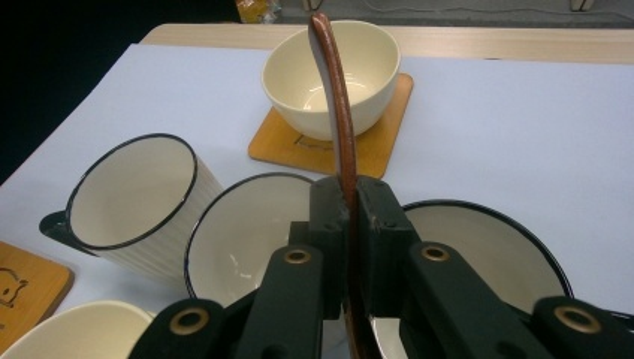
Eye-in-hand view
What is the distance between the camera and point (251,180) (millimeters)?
Approx. 189 mm
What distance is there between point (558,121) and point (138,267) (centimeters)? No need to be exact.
Approx. 35 cm
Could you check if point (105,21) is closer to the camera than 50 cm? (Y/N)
N
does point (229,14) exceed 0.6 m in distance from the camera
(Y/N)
Y
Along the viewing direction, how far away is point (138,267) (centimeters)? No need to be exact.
Approx. 20 cm
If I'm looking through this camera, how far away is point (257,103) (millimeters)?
Approx. 370 mm
